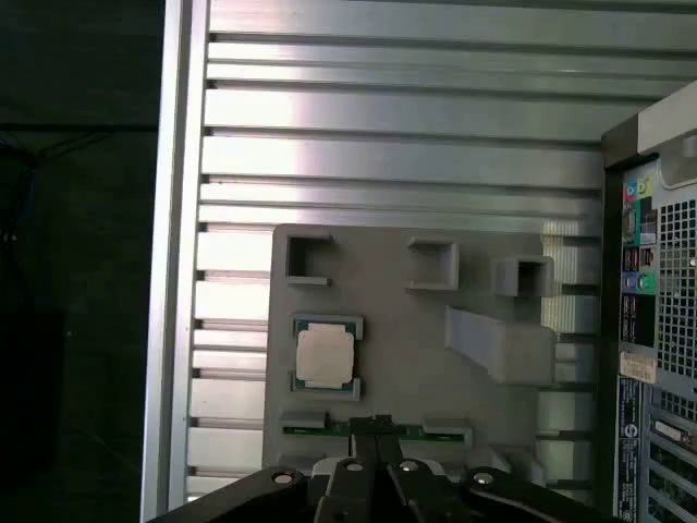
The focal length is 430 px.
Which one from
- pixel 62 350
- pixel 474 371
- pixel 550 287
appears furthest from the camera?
pixel 62 350

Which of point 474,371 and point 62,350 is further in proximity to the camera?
point 62,350

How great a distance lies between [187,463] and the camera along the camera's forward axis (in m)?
0.351

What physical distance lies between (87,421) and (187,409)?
3.526 feet

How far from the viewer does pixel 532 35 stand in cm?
35.9

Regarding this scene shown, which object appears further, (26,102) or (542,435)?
(26,102)

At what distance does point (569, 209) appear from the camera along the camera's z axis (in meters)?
0.355

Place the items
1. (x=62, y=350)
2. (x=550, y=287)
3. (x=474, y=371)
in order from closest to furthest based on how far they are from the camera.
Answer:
(x=550, y=287)
(x=474, y=371)
(x=62, y=350)

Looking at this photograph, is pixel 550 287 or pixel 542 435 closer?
pixel 550 287

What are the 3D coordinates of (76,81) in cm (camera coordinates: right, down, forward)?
(-77.7, -53.3, 123.2)

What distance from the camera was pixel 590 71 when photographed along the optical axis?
0.358 m

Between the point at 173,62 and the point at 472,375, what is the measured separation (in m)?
0.355

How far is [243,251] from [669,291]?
0.309 m

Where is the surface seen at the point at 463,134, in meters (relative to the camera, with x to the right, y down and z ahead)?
(0.097, -0.109, 0.357)

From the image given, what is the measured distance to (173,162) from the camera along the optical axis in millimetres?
357

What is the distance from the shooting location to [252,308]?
35.4 cm

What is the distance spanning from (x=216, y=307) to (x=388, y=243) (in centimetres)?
15.0

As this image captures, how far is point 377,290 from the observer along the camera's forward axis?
347mm

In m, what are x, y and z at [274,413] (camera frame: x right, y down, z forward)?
(-0.057, 0.117, 0.343)

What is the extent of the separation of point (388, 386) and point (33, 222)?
1.294 metres

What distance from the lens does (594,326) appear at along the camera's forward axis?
1.153 ft

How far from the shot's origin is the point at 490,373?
0.708 ft

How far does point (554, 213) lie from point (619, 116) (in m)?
0.098
